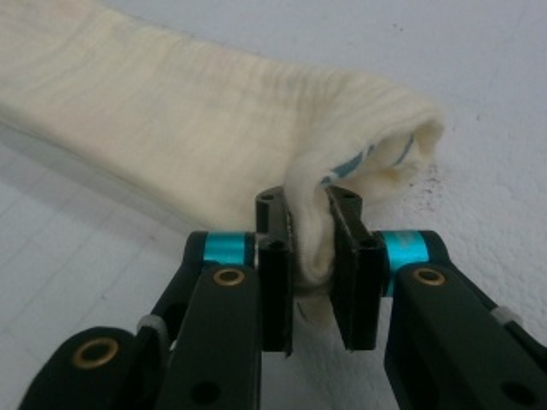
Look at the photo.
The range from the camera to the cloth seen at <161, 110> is 13.3 cm.
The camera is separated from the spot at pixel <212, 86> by 13.5 cm.
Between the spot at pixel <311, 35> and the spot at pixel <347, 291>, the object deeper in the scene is the spot at pixel <311, 35>.
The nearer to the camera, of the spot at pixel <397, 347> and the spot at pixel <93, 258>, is the spot at pixel <397, 347>.
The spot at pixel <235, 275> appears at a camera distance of 6.7 cm.
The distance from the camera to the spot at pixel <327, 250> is 8.6 cm.
